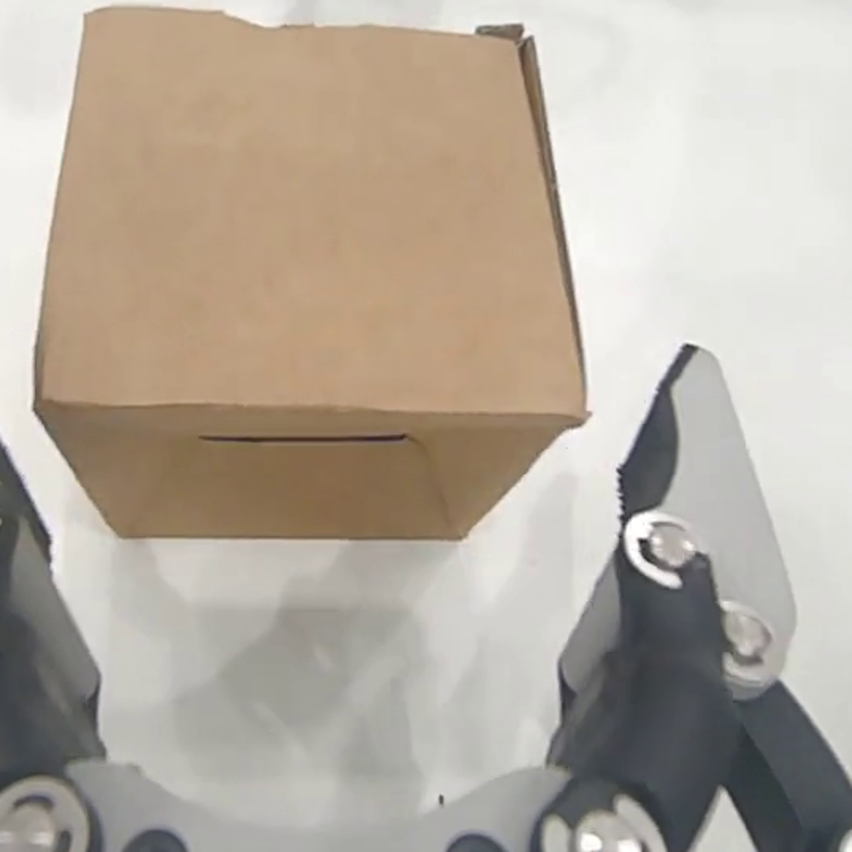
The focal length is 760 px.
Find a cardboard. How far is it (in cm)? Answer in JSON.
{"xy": [311, 307], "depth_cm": 10.9}
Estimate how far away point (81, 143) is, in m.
0.121
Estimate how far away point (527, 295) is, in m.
0.112
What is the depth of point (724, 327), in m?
0.215
